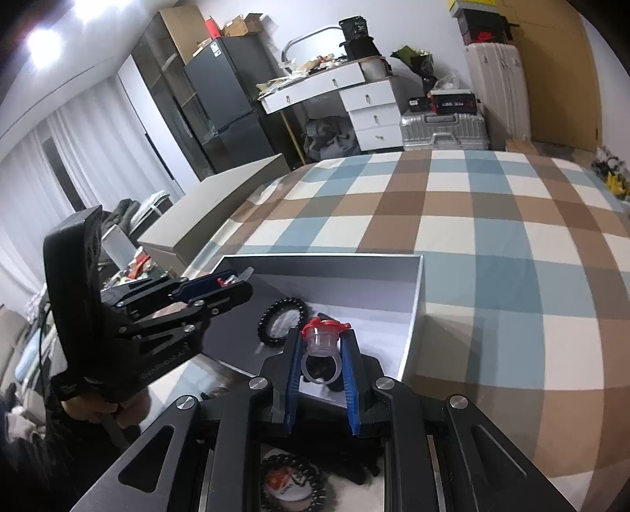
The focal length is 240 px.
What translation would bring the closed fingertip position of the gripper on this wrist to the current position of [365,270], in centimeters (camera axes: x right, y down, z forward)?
(2.9, -3.9, 3.8)

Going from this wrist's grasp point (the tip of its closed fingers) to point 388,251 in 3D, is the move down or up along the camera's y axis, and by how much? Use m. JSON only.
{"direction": "up", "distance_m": 0.060}

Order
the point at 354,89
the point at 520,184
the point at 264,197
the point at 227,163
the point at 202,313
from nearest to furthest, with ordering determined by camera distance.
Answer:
the point at 202,313
the point at 520,184
the point at 264,197
the point at 354,89
the point at 227,163

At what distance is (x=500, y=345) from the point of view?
13.5 centimetres

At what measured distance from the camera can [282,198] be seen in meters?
0.44

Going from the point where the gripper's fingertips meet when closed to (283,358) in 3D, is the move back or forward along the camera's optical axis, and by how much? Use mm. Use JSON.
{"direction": "back", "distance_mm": 38}

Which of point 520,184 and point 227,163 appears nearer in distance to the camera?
point 520,184

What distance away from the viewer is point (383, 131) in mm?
1332

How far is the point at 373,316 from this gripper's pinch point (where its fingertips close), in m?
0.08

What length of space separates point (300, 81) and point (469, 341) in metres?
1.73

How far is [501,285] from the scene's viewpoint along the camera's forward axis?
0.17 metres

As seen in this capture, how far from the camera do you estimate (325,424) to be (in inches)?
5.31

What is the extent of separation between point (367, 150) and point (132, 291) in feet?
5.39

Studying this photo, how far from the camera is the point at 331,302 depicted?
211 millimetres

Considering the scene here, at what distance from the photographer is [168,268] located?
56.0cm

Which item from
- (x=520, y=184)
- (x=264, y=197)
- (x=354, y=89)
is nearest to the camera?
(x=520, y=184)

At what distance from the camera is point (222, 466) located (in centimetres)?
4.0

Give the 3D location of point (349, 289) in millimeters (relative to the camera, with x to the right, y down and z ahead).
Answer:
(22, 12, 189)

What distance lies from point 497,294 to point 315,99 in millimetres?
2164

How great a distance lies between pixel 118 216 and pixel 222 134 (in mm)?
1126

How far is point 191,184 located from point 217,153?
2.488ft

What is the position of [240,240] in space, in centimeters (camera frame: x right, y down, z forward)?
(-13.5, -5.6, 38.3)

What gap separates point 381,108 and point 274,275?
147.7cm

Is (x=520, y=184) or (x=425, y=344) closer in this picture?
(x=425, y=344)

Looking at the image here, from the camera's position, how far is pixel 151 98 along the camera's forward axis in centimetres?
163.5

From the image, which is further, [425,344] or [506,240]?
[506,240]

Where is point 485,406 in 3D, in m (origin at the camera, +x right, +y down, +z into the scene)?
(0.104, 0.085, 0.112)
